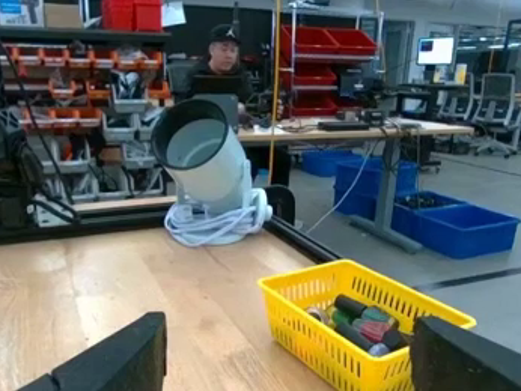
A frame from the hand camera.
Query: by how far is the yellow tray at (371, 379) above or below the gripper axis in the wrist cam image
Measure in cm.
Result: down by 15.1 cm
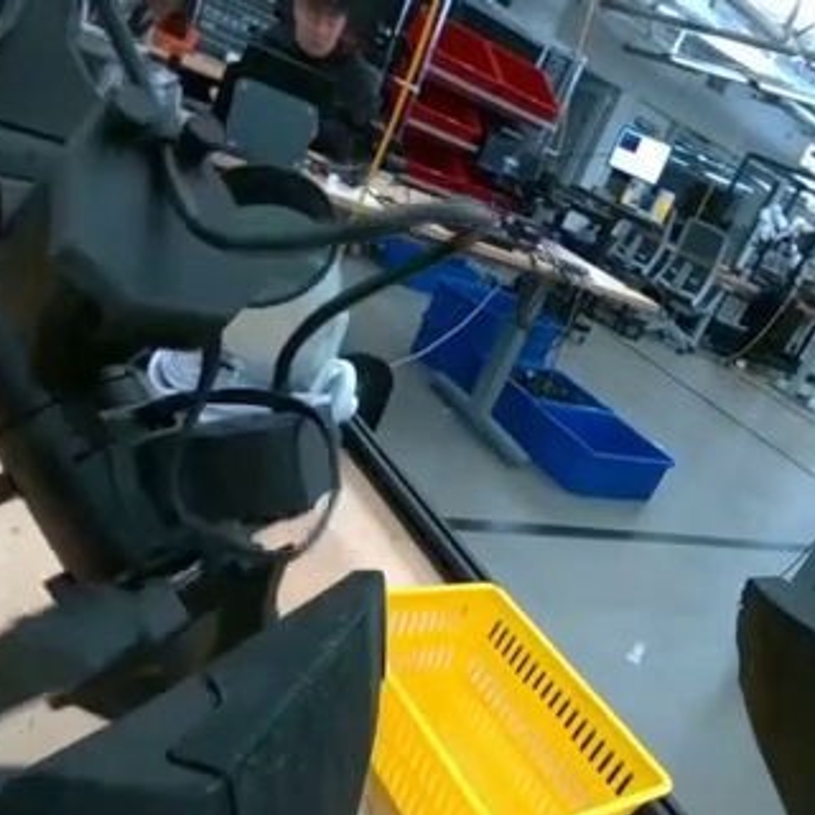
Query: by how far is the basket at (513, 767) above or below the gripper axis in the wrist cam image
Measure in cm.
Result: down by 24.4 cm
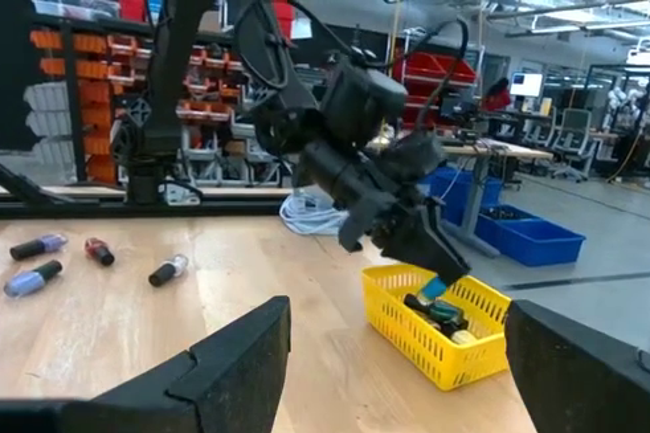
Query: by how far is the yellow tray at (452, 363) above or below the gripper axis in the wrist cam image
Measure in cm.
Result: down by 15.7 cm
